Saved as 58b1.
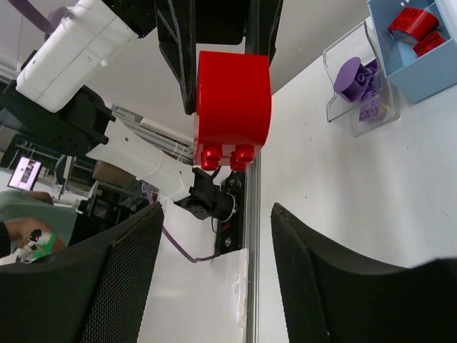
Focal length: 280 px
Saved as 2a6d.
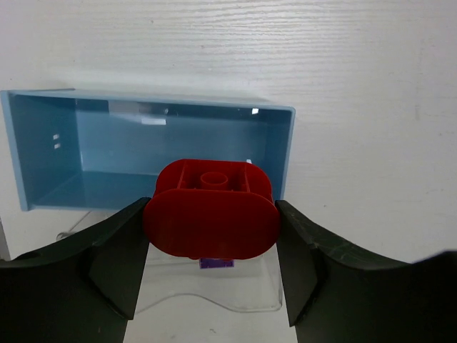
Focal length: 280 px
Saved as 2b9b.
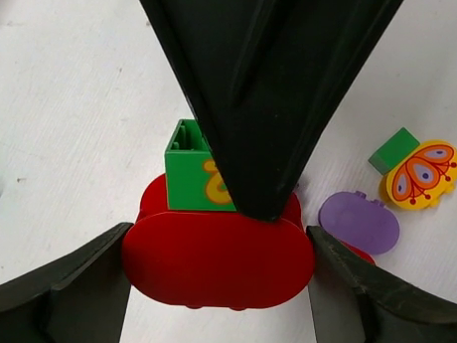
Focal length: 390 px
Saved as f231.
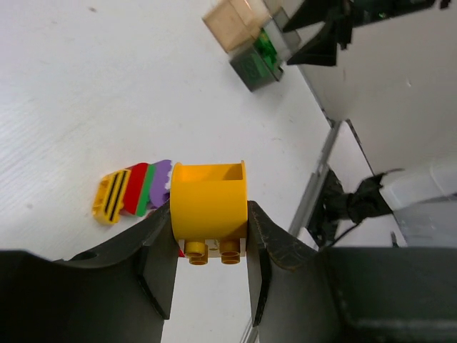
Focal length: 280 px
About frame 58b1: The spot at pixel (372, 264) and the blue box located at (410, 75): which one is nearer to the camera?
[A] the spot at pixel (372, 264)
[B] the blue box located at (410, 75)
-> A
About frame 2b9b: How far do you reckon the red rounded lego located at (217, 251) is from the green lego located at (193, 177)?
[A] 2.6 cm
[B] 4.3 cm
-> A
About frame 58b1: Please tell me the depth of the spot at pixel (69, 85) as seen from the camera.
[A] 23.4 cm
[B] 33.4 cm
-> B
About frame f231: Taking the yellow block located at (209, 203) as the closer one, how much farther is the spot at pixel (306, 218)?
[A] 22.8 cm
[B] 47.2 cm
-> B
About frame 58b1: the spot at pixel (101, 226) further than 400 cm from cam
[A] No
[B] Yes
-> A
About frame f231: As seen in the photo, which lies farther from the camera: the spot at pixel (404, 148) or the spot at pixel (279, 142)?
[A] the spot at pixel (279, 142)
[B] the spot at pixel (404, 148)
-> B
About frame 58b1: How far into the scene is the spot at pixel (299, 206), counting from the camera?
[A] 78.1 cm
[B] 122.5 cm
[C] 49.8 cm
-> C
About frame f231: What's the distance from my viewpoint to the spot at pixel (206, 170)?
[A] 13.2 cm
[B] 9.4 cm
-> A
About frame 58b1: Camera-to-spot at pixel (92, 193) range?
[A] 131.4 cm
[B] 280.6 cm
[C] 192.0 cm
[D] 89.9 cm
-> B
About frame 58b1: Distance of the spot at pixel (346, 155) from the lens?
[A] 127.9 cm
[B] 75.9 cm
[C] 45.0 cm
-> C
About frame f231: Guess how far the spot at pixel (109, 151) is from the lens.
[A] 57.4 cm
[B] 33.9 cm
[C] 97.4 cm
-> B
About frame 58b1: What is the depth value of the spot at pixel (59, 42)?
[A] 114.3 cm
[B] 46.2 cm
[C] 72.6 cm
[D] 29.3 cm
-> D
